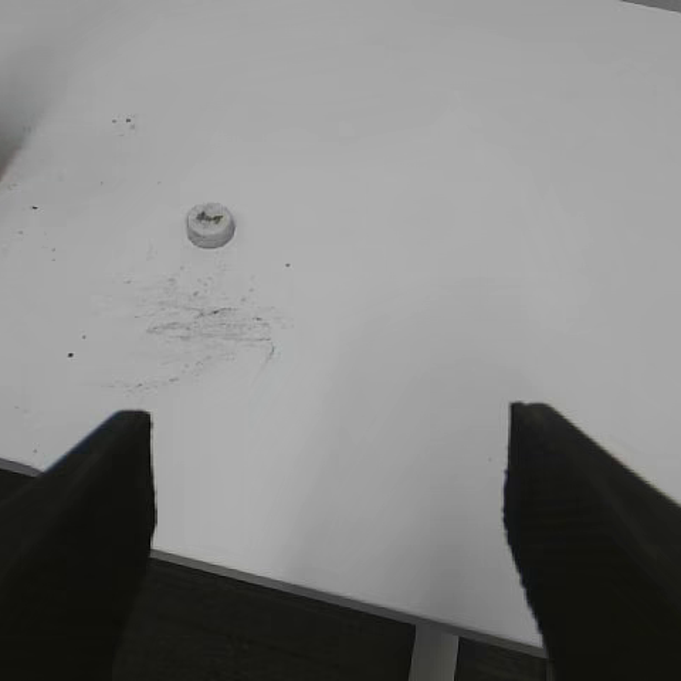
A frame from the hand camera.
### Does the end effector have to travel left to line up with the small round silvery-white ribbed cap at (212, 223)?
Yep

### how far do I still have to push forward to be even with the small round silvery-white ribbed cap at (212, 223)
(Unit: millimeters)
The small round silvery-white ribbed cap at (212, 223) is 332 millimeters ahead.

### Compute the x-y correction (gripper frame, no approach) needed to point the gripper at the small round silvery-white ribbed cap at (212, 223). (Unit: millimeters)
In the end effector's frame, pointing the fingers straight at the small round silvery-white ribbed cap at (212, 223) calls for a shift of 73 millimeters to the left and 58 millimeters down.

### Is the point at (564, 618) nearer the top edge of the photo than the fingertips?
Nope.

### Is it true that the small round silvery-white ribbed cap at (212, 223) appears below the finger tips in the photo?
Nope.

